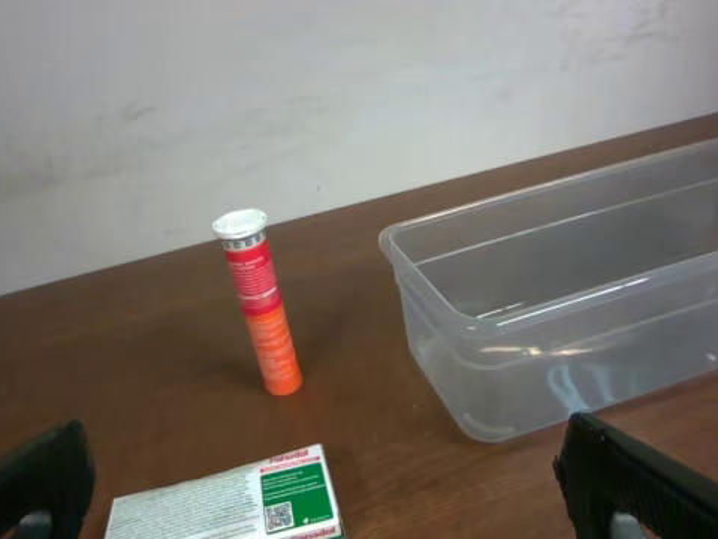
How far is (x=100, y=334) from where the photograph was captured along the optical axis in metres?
0.463

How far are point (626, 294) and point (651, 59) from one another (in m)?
0.603

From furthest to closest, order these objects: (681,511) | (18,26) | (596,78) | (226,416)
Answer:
1. (596,78)
2. (18,26)
3. (226,416)
4. (681,511)

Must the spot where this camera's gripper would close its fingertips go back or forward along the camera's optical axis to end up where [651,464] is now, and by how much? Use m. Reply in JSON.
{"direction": "back", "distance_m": 0.021}

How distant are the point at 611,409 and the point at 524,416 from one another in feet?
0.226

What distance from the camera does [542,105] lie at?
2.217 feet

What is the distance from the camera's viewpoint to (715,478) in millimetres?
261

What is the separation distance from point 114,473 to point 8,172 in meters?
0.401

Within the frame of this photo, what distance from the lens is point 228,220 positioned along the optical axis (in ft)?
0.981

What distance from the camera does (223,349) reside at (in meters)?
0.415

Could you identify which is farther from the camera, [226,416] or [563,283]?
[563,283]

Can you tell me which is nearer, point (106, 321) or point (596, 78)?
point (106, 321)

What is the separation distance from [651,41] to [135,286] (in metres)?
0.745

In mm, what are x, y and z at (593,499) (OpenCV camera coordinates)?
(41, 40, 87)

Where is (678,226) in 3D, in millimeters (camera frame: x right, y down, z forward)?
(261, -35, 411)

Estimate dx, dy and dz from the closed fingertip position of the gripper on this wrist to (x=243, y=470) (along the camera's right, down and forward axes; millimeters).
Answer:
(-58, 77, 169)

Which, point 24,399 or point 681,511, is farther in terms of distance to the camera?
point 24,399

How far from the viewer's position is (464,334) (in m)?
0.243

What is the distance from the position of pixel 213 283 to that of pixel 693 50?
28.69 inches

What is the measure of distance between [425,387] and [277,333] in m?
0.111

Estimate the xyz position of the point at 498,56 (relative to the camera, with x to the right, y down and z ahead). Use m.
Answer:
(0.177, -0.272, 0.628)

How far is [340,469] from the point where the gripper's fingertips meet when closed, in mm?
219

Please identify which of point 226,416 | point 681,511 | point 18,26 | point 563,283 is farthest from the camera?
point 18,26

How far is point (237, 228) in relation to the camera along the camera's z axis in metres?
0.289

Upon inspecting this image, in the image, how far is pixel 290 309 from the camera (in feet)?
1.491

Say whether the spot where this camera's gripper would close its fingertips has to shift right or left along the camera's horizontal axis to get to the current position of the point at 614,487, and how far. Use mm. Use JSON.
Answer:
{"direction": "right", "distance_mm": 48}

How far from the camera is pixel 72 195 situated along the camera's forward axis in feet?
1.820
